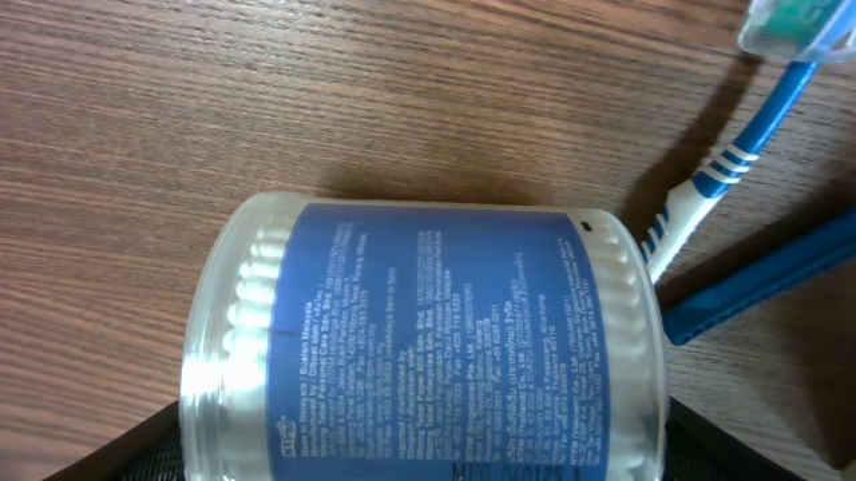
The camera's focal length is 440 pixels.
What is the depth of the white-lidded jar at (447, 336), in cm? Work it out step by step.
Real span ≈ 8.0 cm
Endpoints: (186, 336), (661, 336)
Apparent span = 661 - 186 = 475 px
Distance = focal length * real span / apparent span = 440 * 8.0 / 475 = 7.4 cm
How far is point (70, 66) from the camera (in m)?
0.12
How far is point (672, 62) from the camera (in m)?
0.11
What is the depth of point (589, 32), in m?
0.11
